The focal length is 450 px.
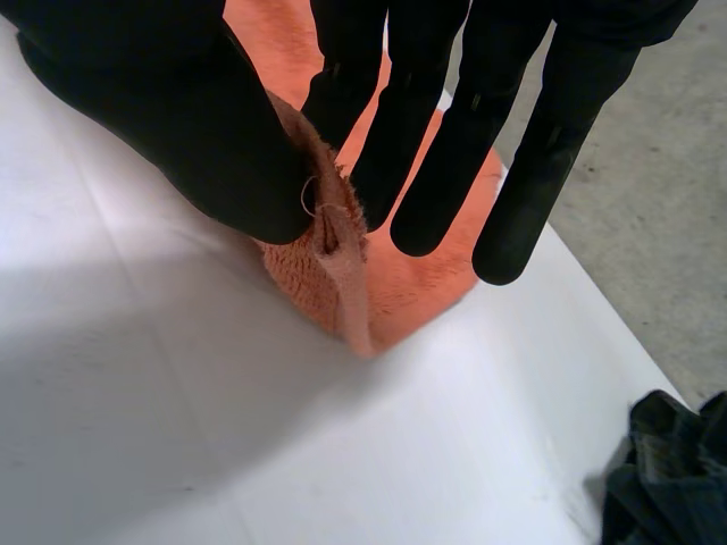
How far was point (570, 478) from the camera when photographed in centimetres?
23.6

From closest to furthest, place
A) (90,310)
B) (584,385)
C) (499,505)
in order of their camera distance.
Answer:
(90,310) → (499,505) → (584,385)

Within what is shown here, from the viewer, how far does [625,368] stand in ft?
1.315

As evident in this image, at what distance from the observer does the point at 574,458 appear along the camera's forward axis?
0.248 meters

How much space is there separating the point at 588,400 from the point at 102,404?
29.7cm

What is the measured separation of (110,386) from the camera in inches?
4.70

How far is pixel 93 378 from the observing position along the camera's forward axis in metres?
0.118

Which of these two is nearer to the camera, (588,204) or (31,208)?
(31,208)

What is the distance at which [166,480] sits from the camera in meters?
0.116

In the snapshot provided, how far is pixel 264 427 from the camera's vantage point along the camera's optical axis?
0.455ft

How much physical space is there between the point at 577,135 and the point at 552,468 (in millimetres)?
186

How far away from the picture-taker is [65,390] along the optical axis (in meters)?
0.113

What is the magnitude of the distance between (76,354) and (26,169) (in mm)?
61

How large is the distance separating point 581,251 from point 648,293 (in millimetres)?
87

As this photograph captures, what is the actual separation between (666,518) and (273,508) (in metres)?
0.185

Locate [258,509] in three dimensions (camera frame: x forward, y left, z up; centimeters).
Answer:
(12.6, 2.9, -6.8)

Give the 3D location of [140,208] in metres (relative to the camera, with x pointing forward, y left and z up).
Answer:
(0.149, 0.073, 0.020)

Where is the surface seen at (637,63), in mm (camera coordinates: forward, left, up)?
(488, -307, 227)

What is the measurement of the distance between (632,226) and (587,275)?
0.076 meters

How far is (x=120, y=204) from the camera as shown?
146mm

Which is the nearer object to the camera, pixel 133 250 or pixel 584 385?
pixel 133 250

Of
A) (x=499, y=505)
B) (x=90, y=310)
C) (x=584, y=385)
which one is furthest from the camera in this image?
(x=584, y=385)
